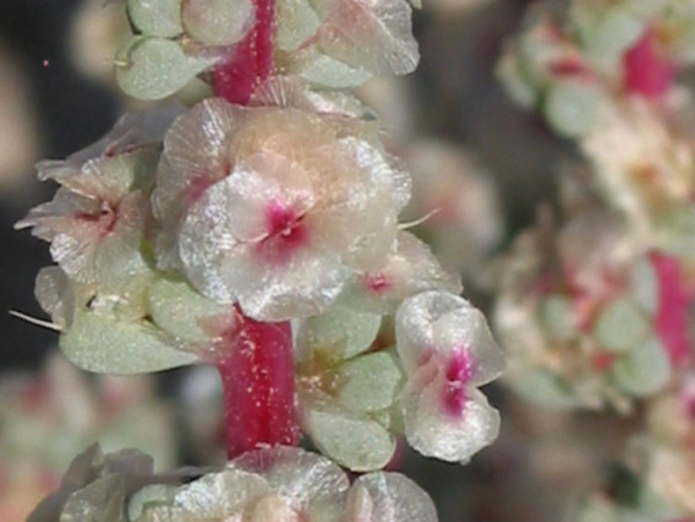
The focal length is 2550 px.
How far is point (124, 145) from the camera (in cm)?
7.5
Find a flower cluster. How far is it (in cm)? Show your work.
Location: (268, 265)
Edges: (52, 162), (492, 379)
Size in pixels = √((492 - 52)² + (379 - 162)²) = 491 px
True size ≈ 1.4 cm
Distance from the camera = focal length × true size / size in pixels = 2550 × 1.4 / 491 = 7.3 cm
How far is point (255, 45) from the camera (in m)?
0.072
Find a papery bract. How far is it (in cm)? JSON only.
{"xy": [447, 375], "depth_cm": 7.3}
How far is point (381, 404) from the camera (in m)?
0.075
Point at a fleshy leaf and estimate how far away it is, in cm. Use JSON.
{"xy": [119, 346], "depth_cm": 7.5}
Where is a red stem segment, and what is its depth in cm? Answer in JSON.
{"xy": [258, 386], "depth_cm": 7.4}
